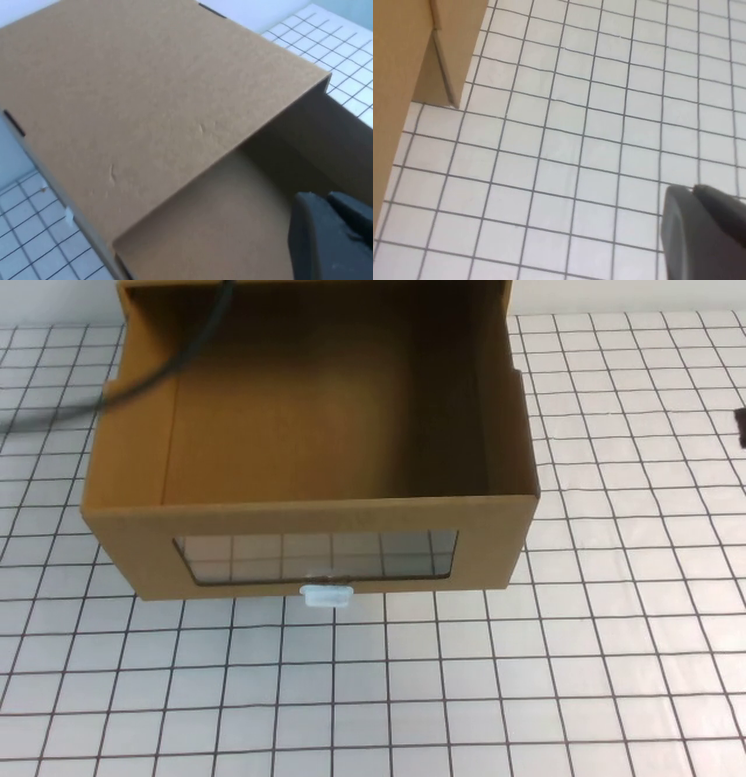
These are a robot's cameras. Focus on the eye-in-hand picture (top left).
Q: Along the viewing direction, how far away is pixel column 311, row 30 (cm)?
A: About 86.0 cm.
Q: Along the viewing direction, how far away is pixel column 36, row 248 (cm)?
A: About 57.5 cm.
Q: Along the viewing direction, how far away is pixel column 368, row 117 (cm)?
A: About 68.7 cm.
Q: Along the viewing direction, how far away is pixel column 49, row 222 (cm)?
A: About 60.1 cm.
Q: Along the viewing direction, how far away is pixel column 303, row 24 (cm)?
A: About 87.7 cm.
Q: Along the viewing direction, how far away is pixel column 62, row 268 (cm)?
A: About 55.0 cm.
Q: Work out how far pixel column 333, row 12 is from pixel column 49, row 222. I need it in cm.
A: roughly 83.5 cm
